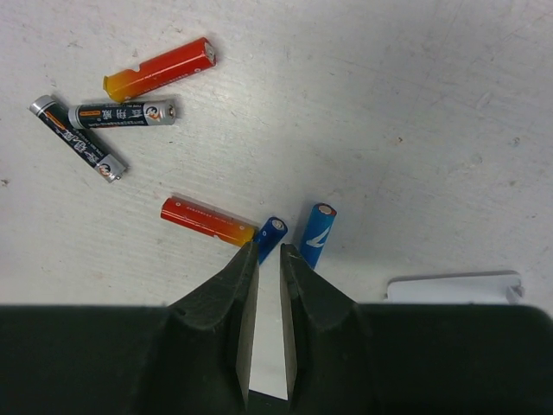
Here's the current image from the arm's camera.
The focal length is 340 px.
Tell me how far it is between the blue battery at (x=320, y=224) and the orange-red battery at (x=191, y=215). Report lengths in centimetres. 5.8 centimetres
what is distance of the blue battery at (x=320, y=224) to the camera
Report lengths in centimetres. 14.6 centimetres
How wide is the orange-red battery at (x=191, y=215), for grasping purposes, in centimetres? 1.1 centimetres
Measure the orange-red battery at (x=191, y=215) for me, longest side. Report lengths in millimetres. 43 millimetres
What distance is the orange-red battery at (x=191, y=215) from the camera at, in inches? 6.1 inches
